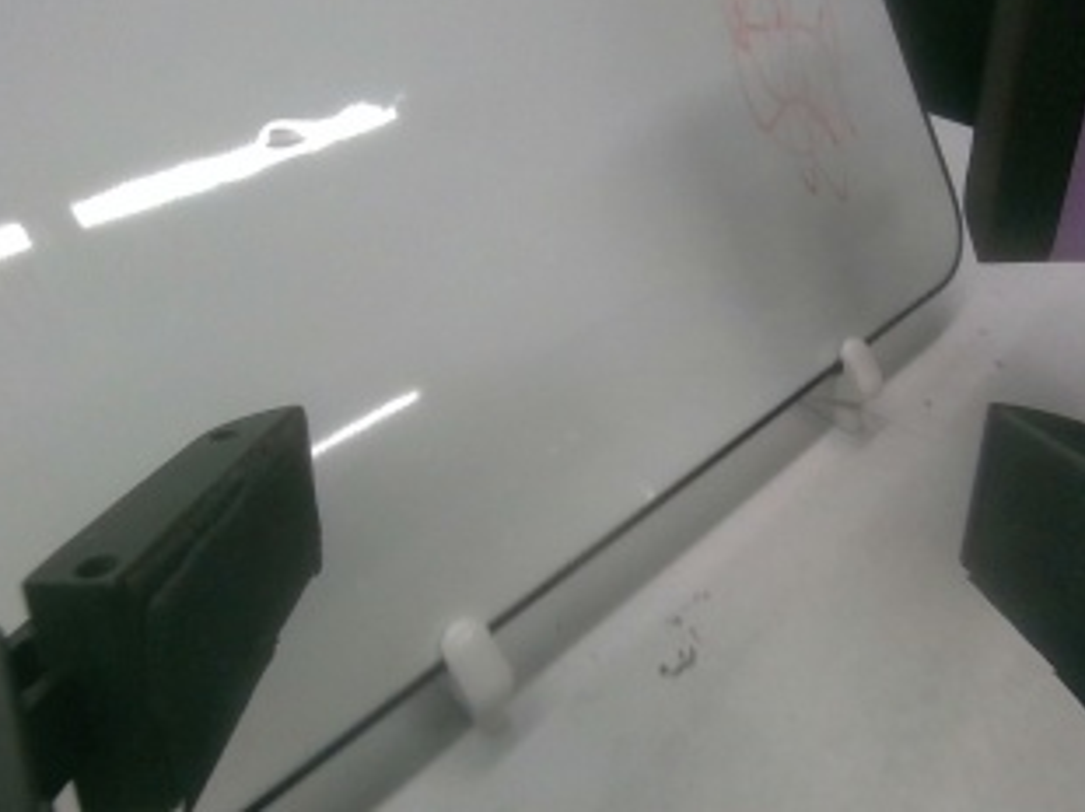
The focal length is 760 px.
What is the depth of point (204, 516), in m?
0.070
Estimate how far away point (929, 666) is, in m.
0.214
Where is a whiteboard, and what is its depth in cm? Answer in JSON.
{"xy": [512, 215], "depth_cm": 19.9}
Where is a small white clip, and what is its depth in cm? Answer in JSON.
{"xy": [481, 677], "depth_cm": 17.9}
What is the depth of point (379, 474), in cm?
17.4
